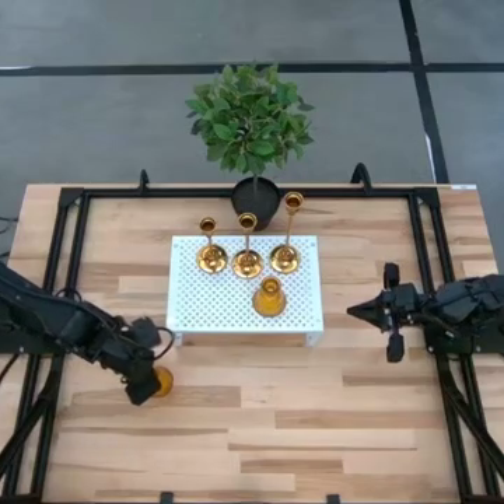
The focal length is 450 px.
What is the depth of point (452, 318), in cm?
77.3
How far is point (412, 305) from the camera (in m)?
0.779
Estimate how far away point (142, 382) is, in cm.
77.5
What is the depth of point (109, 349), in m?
0.679
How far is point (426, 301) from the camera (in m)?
0.831
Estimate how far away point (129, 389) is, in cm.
78.1
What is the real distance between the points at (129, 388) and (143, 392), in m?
0.030
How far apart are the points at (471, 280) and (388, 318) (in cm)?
16.7
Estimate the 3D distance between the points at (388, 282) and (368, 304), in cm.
6.7
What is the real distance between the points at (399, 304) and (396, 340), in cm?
6.9
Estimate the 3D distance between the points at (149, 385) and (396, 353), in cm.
44.1
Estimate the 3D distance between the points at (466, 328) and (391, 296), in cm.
18.1
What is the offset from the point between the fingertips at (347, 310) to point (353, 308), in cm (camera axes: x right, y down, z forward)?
0.9, -0.4, -0.8
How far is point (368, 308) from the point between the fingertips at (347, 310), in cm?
4.1
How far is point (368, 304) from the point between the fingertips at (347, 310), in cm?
4.2
